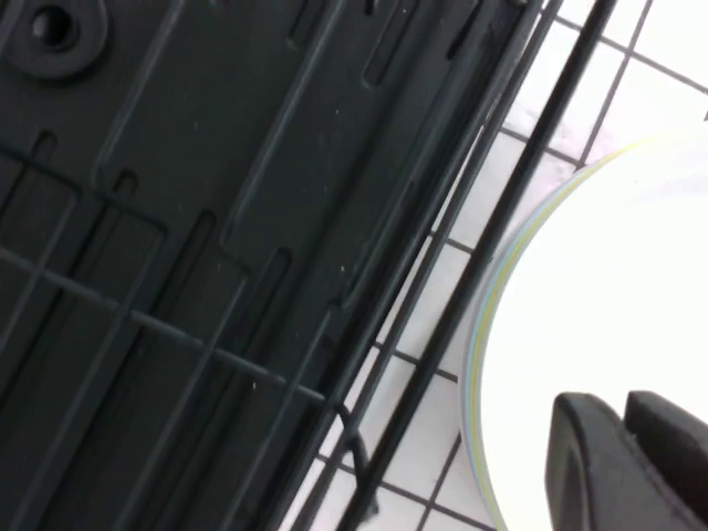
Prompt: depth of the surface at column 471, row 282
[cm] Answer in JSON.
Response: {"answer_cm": 27.1}

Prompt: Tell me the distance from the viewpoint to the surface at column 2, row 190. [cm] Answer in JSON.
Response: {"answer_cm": 24.9}

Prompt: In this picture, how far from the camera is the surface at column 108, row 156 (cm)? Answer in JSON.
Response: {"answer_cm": 25.3}

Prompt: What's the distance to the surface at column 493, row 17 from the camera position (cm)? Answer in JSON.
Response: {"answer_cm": 26.5}

